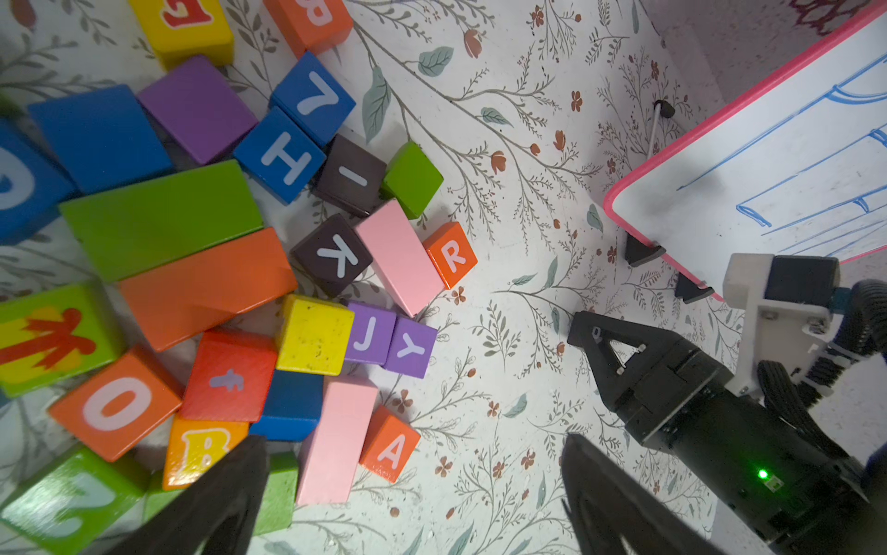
* **width of the pink block:** 0.031 meters
* **the pink block z-depth:** 0.175 meters
* **the pink block tip-to-tip length:** 0.059 meters
